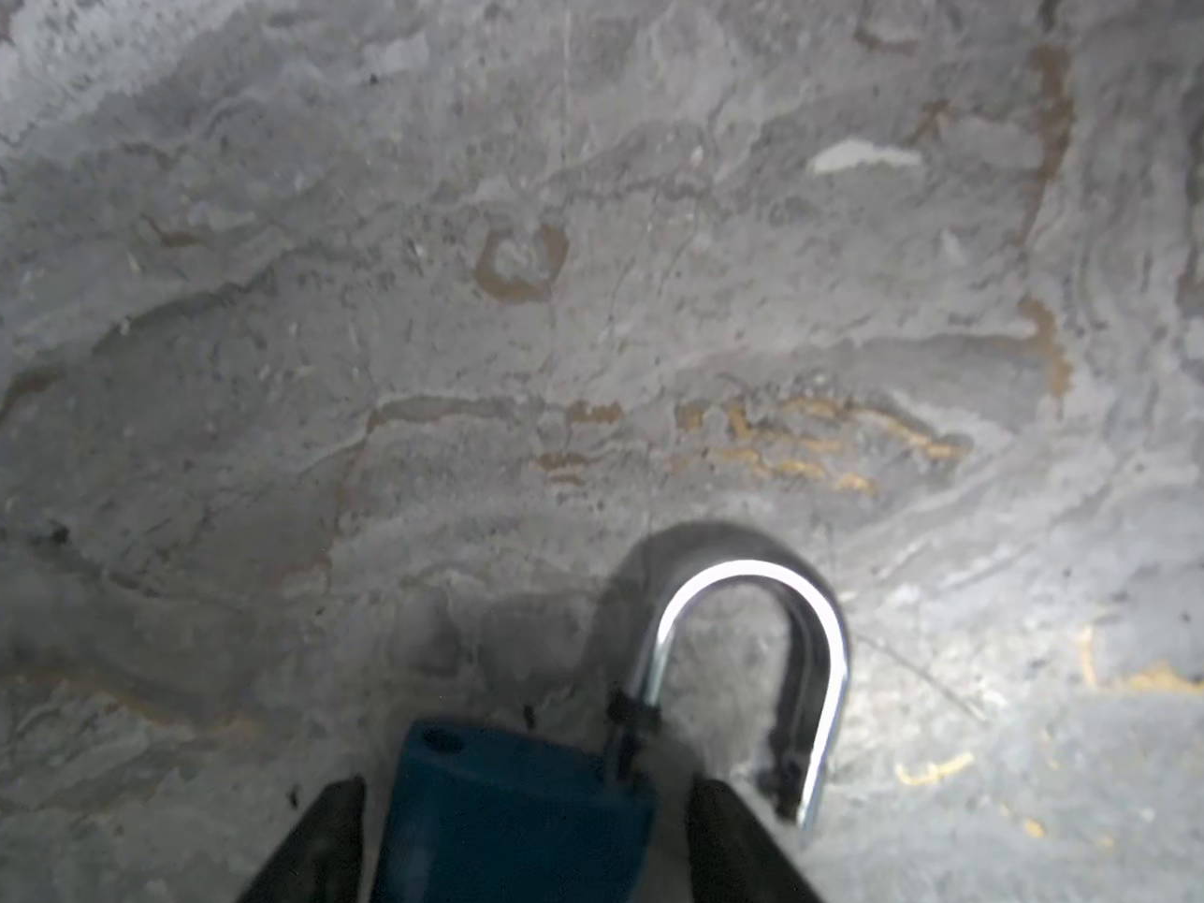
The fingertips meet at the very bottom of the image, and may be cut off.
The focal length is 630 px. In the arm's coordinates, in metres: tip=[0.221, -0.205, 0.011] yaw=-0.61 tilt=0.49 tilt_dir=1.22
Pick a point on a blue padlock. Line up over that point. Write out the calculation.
Blue padlock: pixel (507, 891)
Going straight down, the gripper lands at: (523, 835)
Error right in the image ≈ 0.000 m
Error up in the image ≈ 0.000 m
Image right, in the arm's axes = (cos(yaw), sin(yaw)) = (cos(-0.61), sin(-0.61)) = (0.820, -0.573)
Image up, in the arm's axes = (-sin(yaw), cos(yaw)) = (0.573, 0.820)
Move = error right * image right + error up * image up = 0.000 * (0.820, -0.573) + 0.000 * (0.573, 0.820) = (0.000, 0.000) m
Goal = tip + move = (0.221, -0.205) + (0.000, 0.000) = (0.221, -0.205) m
Length of the move = sqrt(0.000^2 + 0.000^2) = 0.000 m
Lined up already (within 0.02 m)? 0.000 < 0.02, so yes
